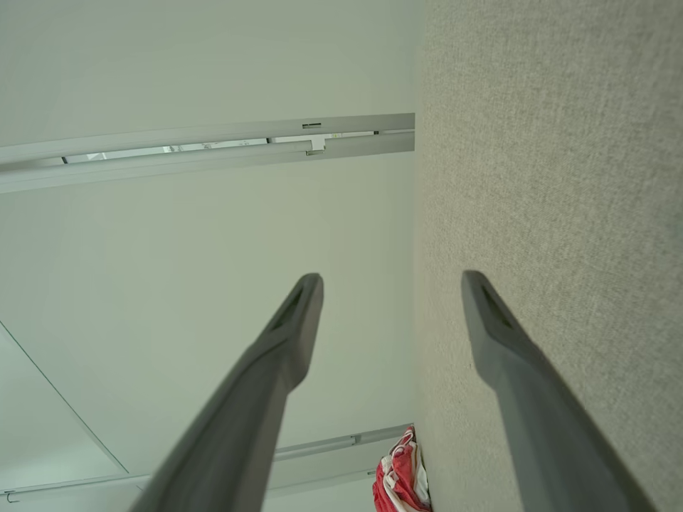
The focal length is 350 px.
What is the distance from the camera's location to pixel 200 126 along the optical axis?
0.660 m

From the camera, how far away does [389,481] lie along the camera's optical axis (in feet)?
1.862

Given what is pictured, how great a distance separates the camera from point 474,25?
0.207 metres

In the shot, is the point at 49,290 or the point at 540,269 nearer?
the point at 540,269

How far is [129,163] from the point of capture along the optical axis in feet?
2.181

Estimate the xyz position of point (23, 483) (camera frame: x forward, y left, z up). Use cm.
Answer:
(108.7, 95.2, -68.0)

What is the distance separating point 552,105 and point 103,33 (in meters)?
0.698

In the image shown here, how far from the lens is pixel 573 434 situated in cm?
5.6

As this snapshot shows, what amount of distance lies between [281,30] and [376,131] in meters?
0.236

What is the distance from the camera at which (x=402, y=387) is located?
108.8cm

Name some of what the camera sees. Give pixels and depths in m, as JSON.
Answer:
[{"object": "garment", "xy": [402, 476], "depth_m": 0.554}]

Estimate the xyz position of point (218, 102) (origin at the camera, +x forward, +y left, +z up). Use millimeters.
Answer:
(646, 217, 273)

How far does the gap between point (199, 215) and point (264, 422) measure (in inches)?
28.37

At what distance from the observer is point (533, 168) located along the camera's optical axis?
0.533ft

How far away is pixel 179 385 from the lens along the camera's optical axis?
3.119ft

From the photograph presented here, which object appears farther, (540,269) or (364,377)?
(364,377)

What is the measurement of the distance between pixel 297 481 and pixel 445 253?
1115 mm
